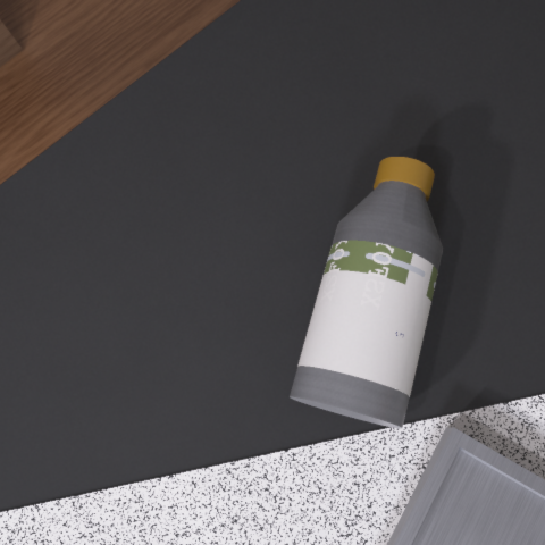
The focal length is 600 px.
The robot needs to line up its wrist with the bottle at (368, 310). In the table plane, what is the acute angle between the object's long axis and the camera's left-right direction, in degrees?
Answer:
74 deg
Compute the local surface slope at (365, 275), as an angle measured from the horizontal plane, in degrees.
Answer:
16 deg
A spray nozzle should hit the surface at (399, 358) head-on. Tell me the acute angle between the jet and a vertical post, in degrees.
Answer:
37 deg
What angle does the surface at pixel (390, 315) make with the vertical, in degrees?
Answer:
74 deg
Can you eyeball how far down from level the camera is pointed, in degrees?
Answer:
74 deg
